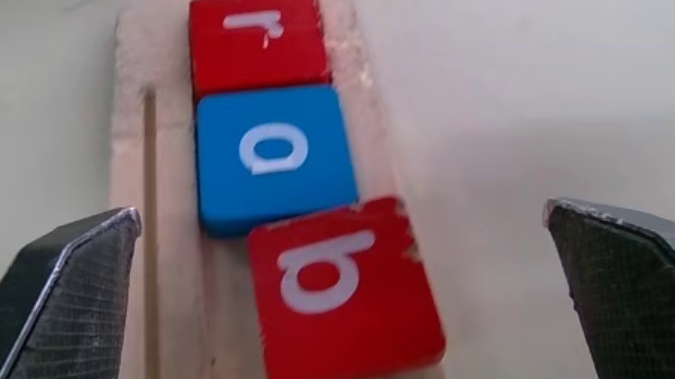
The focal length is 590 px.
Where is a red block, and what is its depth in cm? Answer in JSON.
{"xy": [344, 290], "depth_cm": 10.4}
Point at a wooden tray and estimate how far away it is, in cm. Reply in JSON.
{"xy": [162, 323], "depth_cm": 10.8}
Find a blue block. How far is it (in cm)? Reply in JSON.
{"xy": [274, 152], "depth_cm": 12.3}
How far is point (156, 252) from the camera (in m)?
0.115
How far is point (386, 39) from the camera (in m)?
0.143
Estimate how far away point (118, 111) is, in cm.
13.4
